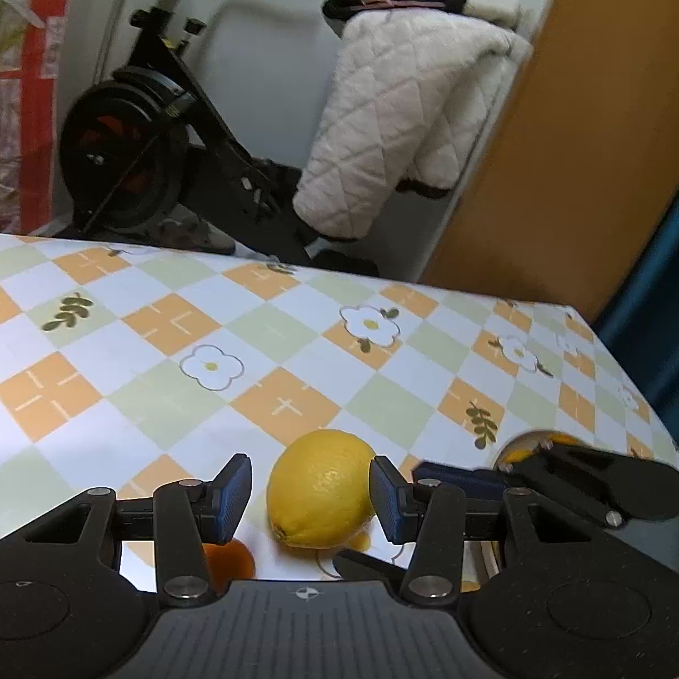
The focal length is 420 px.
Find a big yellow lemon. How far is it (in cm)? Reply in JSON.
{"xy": [320, 488], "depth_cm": 17.9}
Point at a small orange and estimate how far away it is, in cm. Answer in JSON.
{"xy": [229, 563], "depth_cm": 16.0}
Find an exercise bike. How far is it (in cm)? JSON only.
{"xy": [134, 156], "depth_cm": 92.2}
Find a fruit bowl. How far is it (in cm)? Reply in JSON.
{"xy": [520, 441], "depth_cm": 27.0}
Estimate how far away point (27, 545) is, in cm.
6.0
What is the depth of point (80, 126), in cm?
89.9
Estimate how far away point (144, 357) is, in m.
0.265
